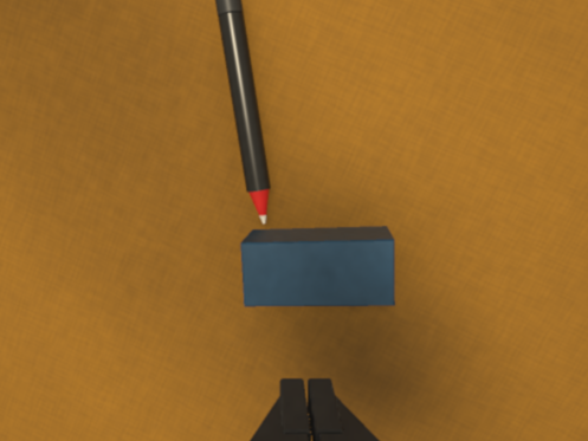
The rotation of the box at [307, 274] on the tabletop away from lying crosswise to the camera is 2°.
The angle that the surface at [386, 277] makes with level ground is 0°.
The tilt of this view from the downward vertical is 10°.
